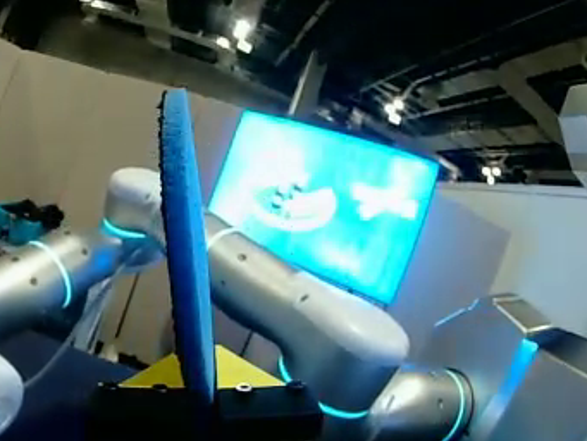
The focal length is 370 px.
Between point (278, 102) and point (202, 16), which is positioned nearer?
point (202, 16)

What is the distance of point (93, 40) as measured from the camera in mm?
5931

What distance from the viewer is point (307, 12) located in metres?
4.85

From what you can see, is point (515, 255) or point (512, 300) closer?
point (512, 300)

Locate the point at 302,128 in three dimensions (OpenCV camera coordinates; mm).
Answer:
(52, -447, 1750)

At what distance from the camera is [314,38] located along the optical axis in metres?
5.47

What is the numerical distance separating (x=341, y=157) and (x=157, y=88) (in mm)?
1351

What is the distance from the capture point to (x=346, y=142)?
166.0cm

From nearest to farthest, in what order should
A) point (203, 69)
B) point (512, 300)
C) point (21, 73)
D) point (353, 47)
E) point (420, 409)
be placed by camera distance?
point (420, 409)
point (512, 300)
point (21, 73)
point (353, 47)
point (203, 69)

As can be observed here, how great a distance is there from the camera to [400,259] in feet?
5.07

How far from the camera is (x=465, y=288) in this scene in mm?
2444

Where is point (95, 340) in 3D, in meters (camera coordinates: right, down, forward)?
(-1.230, 0.794, 1.996)

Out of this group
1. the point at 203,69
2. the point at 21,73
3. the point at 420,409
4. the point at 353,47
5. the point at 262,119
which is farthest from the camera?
the point at 203,69

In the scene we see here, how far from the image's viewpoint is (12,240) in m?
1.49

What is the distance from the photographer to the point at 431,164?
59.33 inches

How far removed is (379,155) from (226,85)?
585.5cm

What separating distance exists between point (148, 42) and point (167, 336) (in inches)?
245.93

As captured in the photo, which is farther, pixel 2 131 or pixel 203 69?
pixel 203 69

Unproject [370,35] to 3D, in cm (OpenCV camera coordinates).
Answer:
(131.1, -274.0, 496.2)

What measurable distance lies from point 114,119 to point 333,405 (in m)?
2.36

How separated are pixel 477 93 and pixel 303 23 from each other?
3.14 m

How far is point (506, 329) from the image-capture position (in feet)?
1.43

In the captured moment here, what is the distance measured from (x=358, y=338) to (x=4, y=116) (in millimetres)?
2900
